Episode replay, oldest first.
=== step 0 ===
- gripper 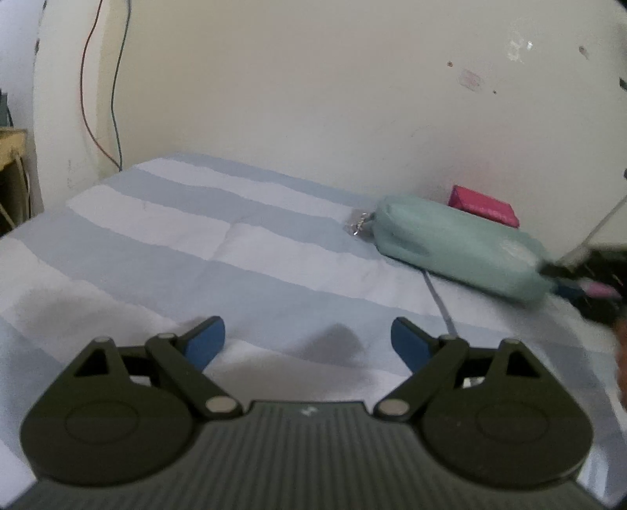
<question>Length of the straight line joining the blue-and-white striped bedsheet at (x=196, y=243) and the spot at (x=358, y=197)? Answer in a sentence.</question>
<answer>Going straight from the blue-and-white striped bedsheet at (x=196, y=243) to the spot at (x=358, y=197) covers 23.3cm.</answer>
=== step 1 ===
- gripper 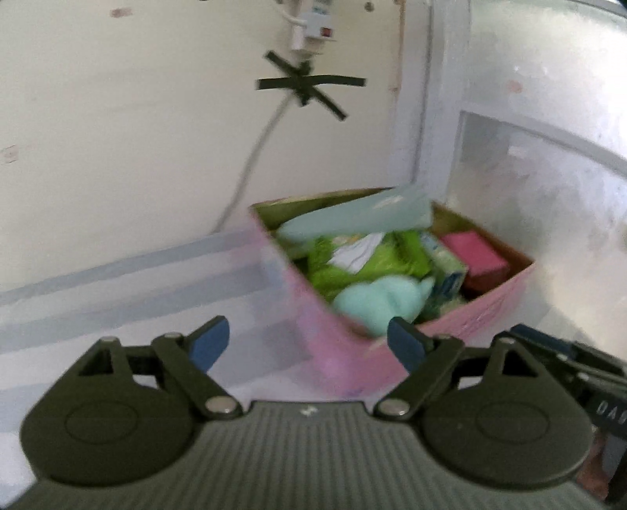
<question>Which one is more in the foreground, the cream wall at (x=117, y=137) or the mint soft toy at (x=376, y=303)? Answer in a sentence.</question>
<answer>Weighing the cream wall at (x=117, y=137) against the mint soft toy at (x=376, y=303) for camera distance, the nearer is the mint soft toy.</answer>
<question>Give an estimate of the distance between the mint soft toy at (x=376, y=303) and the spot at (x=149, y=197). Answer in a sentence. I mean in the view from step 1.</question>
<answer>The Euclidean distance from the mint soft toy at (x=376, y=303) to the spot at (x=149, y=197) measures 37.3cm.</answer>
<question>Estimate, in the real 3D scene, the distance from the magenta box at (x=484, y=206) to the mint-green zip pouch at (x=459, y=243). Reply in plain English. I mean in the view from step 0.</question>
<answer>Straight-line distance, the magenta box at (x=484, y=206) to the mint-green zip pouch at (x=459, y=243): 13.0cm.</answer>
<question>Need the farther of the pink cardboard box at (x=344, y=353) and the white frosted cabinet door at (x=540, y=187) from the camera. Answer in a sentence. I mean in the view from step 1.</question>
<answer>Seen from the camera, of the pink cardboard box at (x=344, y=353) and the white frosted cabinet door at (x=540, y=187) the further one is the white frosted cabinet door.</answer>
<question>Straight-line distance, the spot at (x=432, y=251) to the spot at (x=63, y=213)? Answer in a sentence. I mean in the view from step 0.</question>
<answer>The Euclidean distance from the spot at (x=432, y=251) to the spot at (x=63, y=213) measures 35.7cm.</answer>
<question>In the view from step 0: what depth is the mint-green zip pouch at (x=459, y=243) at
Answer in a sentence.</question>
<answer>The mint-green zip pouch at (x=459, y=243) appears at a camera distance of 24.9cm.</answer>
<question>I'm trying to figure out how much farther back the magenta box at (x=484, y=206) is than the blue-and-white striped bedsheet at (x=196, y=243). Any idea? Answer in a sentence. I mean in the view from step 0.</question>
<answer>Behind the blue-and-white striped bedsheet at (x=196, y=243), at a greater camera distance, sits the magenta box at (x=484, y=206), by 11.1cm.</answer>
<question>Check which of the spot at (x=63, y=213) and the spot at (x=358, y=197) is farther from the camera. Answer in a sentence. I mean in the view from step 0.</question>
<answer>Depth comparison of the spot at (x=63, y=213) and the spot at (x=358, y=197): the farther is the spot at (x=358, y=197).</answer>
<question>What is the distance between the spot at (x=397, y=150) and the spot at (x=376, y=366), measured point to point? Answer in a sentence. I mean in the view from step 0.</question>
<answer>The straight-line distance between the spot at (x=397, y=150) and the spot at (x=376, y=366) is 30.7cm.</answer>
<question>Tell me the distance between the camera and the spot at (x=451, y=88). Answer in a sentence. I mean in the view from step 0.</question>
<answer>The distance from the camera to the spot at (x=451, y=88) is 31.1cm.</answer>
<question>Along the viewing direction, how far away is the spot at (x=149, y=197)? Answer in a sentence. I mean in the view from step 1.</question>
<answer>The camera sees the spot at (x=149, y=197) at a depth of 40.1cm.</answer>
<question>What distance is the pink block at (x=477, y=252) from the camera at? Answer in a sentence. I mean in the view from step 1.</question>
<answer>In camera coordinates, the pink block at (x=477, y=252) has a depth of 34.3cm.</answer>
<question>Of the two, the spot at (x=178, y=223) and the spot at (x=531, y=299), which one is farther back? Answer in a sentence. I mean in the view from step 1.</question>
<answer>Of the spot at (x=178, y=223) and the spot at (x=531, y=299), the camera is farther from the spot at (x=178, y=223).</answer>
